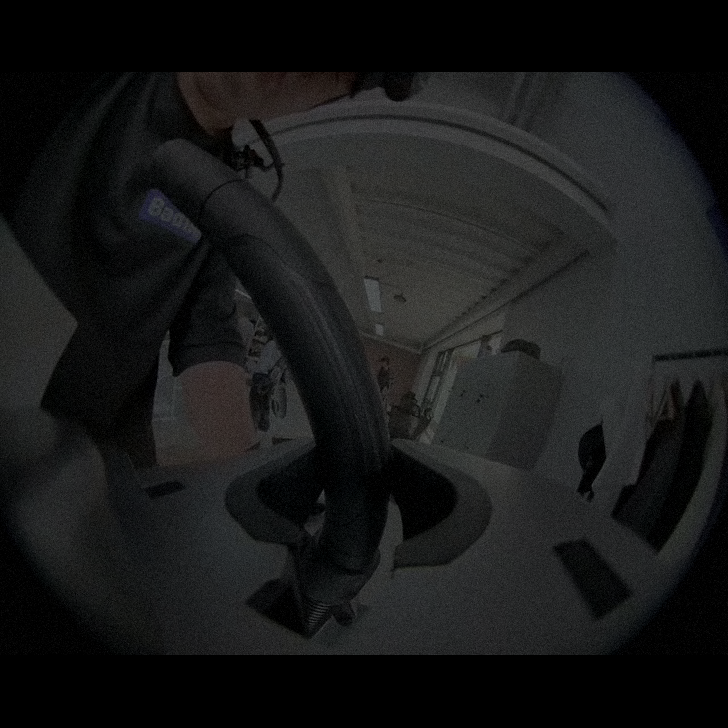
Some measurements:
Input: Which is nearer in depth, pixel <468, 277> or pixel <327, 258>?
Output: pixel <468, 277>
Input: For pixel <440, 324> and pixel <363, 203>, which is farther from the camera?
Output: pixel <440, 324>
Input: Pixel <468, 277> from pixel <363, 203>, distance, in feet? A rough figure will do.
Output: 5 ft
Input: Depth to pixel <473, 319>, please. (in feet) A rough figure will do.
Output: 8 ft
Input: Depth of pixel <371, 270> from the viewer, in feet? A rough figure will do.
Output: 8 ft
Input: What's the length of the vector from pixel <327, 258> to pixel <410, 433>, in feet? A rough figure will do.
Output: 10 ft
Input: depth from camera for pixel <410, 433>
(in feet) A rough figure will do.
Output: 8 ft
